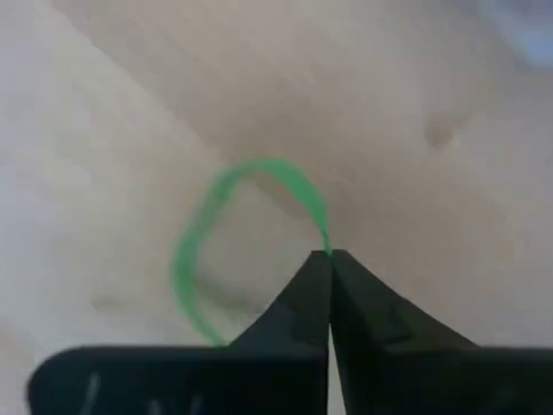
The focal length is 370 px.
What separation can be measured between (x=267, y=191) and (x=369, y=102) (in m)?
0.040

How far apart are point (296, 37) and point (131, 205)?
71mm

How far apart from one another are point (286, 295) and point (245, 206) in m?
0.047

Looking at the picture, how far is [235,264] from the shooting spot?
0.397ft

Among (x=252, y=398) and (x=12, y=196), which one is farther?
(x=12, y=196)

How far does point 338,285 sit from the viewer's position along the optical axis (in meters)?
0.082

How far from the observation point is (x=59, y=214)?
4.69 inches

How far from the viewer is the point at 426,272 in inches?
4.72

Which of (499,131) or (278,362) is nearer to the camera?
(278,362)

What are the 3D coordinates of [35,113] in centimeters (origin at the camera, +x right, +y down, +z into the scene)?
(-7.1, -2.8, 11.2)

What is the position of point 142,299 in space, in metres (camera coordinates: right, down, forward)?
(-0.044, 0.030, 0.125)

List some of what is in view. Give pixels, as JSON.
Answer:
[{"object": "green rubber band", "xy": [213, 247]}]

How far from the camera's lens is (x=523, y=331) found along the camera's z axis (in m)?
0.124

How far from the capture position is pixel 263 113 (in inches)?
4.36

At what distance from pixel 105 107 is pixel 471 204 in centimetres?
11.5

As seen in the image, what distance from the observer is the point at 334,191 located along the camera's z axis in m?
0.115

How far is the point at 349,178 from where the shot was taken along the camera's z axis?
11.4 cm

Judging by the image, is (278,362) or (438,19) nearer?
(278,362)
